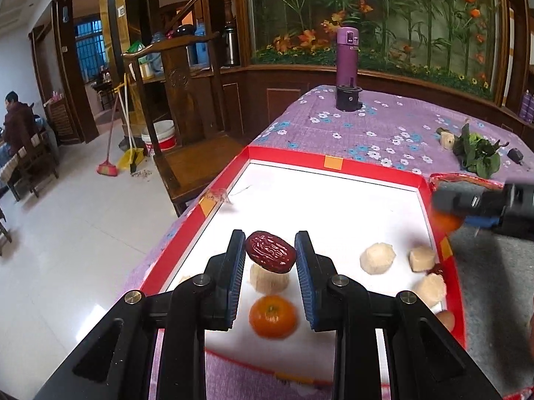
With the purple flowered cloth at <392, 131> as the reference, the wrinkled red date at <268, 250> lies to the left in the picture.
toward the purple bottle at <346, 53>, the camera-relative depth direction for the wrinkled red date: farther
The position of the orange at <272, 315>, relative to the purple flowered cloth at <392, 131> in the camera's left/right, up/down and forward/back directions, is 27.4 cm left, 20.5 cm down and 31.6 cm back.
